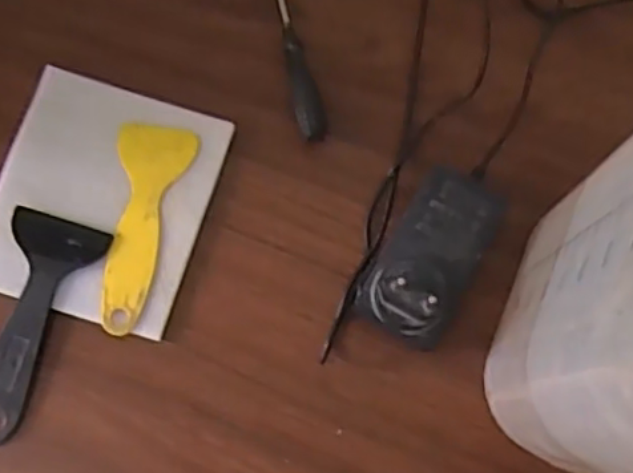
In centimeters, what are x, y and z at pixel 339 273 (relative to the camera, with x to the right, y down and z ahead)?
(1.4, 2.2, 46.7)

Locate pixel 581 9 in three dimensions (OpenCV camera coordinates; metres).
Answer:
(0.164, -0.140, 0.486)

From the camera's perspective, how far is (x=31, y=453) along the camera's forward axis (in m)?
0.45

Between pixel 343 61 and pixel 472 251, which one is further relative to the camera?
pixel 343 61

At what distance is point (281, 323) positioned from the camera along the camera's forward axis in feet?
1.51

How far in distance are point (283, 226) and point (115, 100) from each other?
0.411 feet

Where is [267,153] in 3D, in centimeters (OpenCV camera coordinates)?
(-2.9, -5.0, 47.9)

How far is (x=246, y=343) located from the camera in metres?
0.46

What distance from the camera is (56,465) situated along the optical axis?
17.55 inches

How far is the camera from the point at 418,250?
1.443 feet

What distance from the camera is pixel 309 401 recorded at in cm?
45.2

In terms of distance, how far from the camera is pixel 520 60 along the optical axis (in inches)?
19.10

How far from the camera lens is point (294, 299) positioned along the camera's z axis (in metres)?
0.47

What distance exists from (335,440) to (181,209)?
0.16 metres

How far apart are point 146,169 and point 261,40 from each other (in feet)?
0.35

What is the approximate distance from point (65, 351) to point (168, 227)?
9.1 centimetres

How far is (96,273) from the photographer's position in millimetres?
458

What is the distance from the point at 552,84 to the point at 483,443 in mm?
223

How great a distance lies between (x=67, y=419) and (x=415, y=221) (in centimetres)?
22.7

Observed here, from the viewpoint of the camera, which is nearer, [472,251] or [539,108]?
[472,251]
